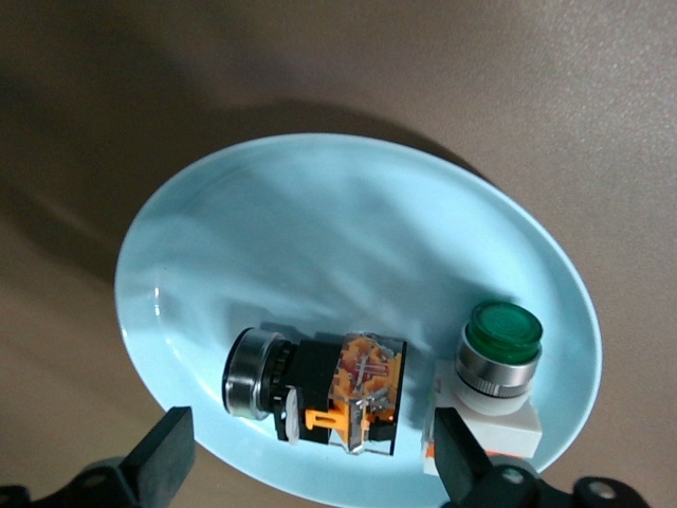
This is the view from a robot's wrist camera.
The light blue plate appears at a camera distance of 145mm.
The estimated width of the green button is 22mm.
